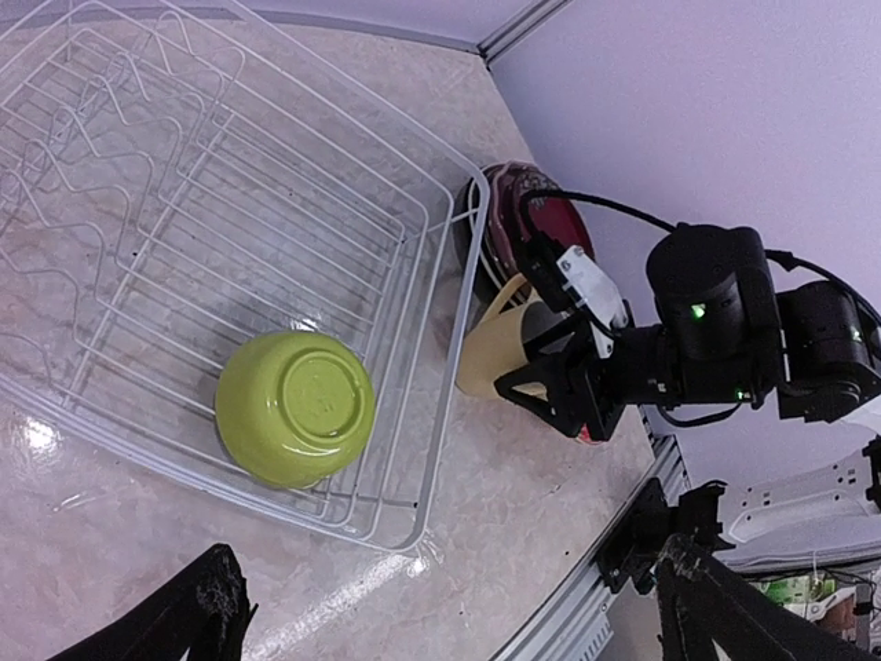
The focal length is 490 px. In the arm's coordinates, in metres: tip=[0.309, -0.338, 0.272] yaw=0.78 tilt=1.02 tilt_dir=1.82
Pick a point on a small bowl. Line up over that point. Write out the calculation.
Small bowl: at (295, 400)
Spot straight below the gripper: (198, 522)
Error right in the picture: about 0.039 m
Error up in the picture: about 0.079 m
Picture right, in the arm's axes = (cos(yaw), sin(yaw)) = (cos(0.78), sin(0.78)) = (0.711, 0.703)
Picture up, in the arm's axes = (-sin(yaw), cos(yaw)) = (-0.703, 0.711)
Move = error right * picture right + error up * picture up = 0.039 * (0.711, 0.703) + 0.079 * (-0.703, 0.711) = (-0.028, 0.084) m
Target = tip + move = (0.309, -0.338) + (-0.028, 0.084) = (0.281, -0.254) m
Length of the move = sqrt((-0.028)^2 + 0.084^2) = 0.089 m
Lined up to begin with (within 0.02 m)? 0.089 >= 0.02, so no
